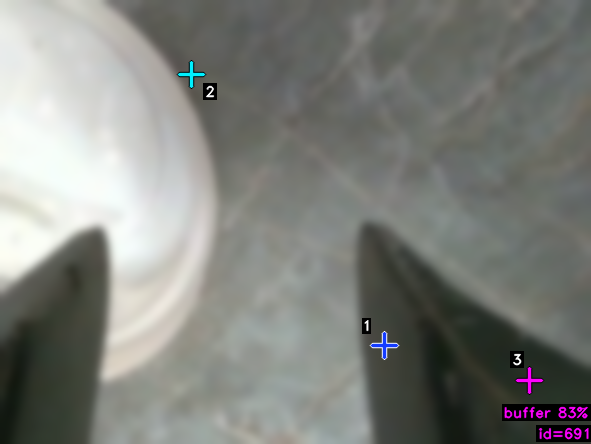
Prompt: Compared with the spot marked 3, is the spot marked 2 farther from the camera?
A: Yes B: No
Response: A

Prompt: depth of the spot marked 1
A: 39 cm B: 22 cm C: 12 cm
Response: C

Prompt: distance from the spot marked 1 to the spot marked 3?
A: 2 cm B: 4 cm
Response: B

